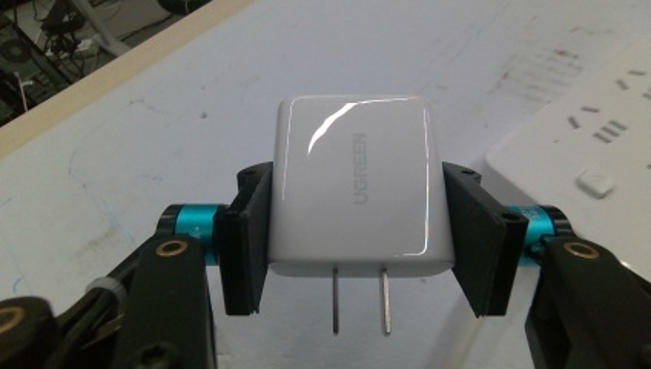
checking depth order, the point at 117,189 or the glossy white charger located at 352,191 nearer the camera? the glossy white charger located at 352,191
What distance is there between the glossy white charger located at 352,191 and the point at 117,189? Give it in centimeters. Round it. 19 centimeters
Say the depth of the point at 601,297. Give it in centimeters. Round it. 6 centimeters
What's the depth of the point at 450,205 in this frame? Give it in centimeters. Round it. 10 centimeters
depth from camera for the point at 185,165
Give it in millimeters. 221 millimeters
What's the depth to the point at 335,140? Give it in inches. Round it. 4 inches
